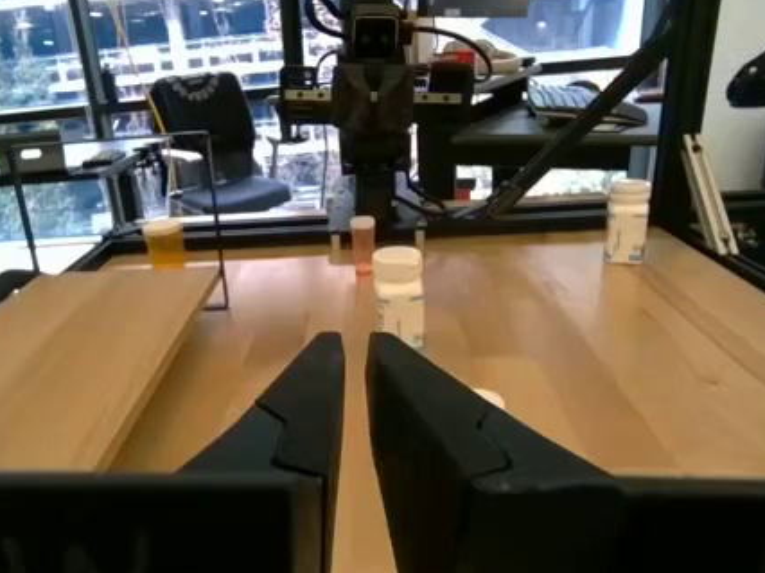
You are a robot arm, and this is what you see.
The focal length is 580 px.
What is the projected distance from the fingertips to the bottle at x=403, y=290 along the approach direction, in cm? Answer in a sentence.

For the fingertips to be even with the bottle at x=403, y=290, the arm must advance 28.1 centimetres.

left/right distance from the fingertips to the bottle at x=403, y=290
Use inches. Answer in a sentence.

Seen from the wrist camera, the bottle at x=403, y=290 is offset from the fingertips by 2.3 inches right.

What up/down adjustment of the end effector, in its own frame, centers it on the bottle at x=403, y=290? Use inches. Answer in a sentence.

The gripper's vertical error to the bottle at x=403, y=290, expressed in its own frame, is 4.0 inches down.

